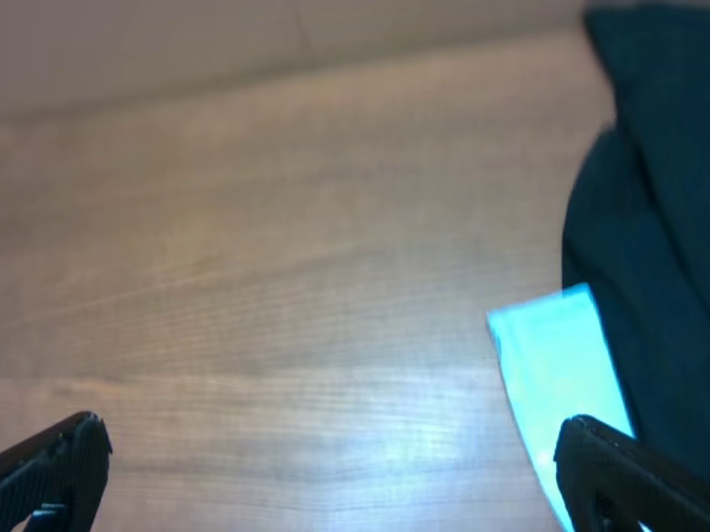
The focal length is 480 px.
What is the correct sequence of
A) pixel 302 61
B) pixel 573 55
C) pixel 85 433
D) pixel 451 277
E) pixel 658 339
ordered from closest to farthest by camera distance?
pixel 85 433
pixel 658 339
pixel 451 277
pixel 573 55
pixel 302 61

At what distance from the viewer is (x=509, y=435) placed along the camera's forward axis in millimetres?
368

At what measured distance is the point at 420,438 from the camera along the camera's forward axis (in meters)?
0.377

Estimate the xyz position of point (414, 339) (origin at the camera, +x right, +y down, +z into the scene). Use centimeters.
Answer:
(5.1, 6.3, 41.4)

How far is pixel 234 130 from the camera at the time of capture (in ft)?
1.858

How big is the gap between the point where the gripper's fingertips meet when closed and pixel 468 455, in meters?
0.306

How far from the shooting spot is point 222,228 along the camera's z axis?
0.503m

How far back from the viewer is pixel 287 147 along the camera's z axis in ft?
1.773

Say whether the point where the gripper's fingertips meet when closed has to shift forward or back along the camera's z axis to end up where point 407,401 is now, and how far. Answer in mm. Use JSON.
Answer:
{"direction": "forward", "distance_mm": 297}

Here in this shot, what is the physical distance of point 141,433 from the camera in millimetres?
415

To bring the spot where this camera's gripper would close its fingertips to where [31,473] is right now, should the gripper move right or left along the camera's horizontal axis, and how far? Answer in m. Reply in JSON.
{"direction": "left", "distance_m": 0.044}

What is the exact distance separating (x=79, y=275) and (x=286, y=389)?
27.7cm

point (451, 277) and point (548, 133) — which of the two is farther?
point (548, 133)

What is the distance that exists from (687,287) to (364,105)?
358 mm

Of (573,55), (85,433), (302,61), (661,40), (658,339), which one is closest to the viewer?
(85,433)

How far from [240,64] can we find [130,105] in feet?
0.538

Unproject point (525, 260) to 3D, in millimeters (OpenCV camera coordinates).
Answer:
(150, -5, 429)

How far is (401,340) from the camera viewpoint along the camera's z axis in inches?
16.37

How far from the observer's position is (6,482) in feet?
0.211

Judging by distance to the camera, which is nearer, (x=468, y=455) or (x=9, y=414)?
(x=468, y=455)

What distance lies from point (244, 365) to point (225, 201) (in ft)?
0.621

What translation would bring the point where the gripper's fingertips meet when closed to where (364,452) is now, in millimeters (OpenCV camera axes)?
(12, 113, 284)

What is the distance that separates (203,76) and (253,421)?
0.438 metres

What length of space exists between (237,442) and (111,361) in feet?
0.517

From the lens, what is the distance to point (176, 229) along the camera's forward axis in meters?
0.513

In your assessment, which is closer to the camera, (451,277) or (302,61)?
(451,277)

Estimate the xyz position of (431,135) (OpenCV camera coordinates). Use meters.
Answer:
(0.080, -0.139, 0.512)
